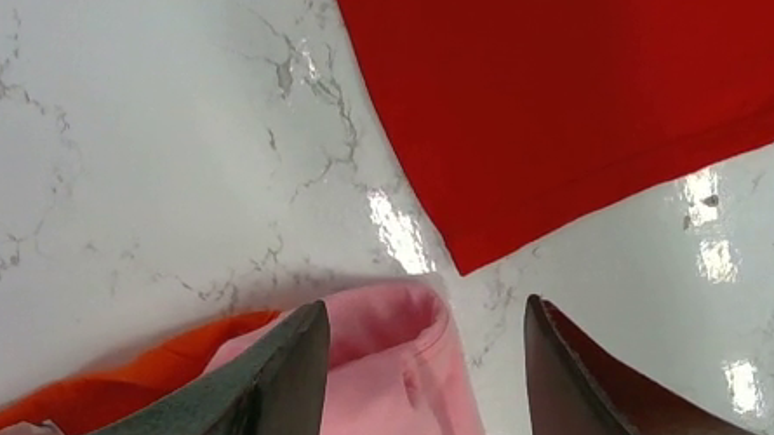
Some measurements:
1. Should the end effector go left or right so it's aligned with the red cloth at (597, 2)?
Right.
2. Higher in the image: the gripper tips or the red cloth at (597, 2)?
The red cloth at (597, 2).
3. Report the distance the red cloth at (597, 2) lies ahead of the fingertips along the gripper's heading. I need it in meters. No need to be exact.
0.11 m.
